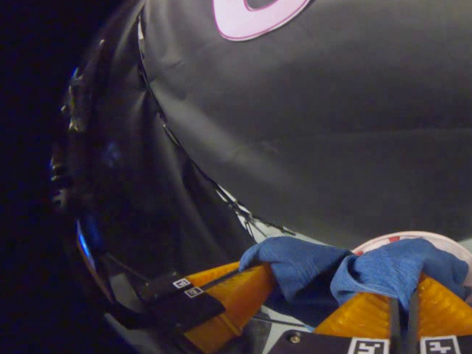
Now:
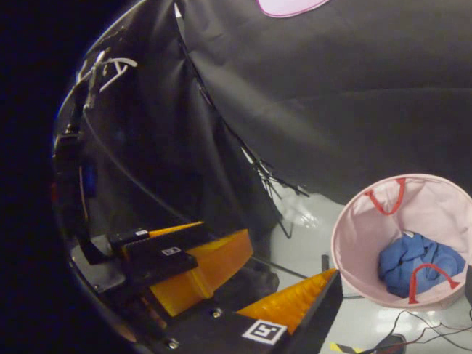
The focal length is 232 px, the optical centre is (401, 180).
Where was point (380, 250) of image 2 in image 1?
hidden
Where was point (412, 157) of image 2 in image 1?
[405, 203]
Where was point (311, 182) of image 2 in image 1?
[296, 224]
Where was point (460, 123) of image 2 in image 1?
[462, 167]
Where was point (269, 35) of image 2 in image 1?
[229, 62]
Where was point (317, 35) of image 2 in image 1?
[284, 63]
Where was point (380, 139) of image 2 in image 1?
[368, 185]
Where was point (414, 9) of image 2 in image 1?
[407, 25]
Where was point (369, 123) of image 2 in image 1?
[354, 169]
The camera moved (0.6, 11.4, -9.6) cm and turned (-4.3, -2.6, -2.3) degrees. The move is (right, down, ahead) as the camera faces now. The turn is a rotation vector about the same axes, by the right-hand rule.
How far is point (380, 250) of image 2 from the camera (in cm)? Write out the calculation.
In image 1: hidden, so can't triangulate
Estimated depth ≈ 82.2 cm
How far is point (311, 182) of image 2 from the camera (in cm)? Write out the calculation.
In image 1: (296, 224)
Lens distortion: too large to triangulate
Estimated depth ≈ 98.4 cm
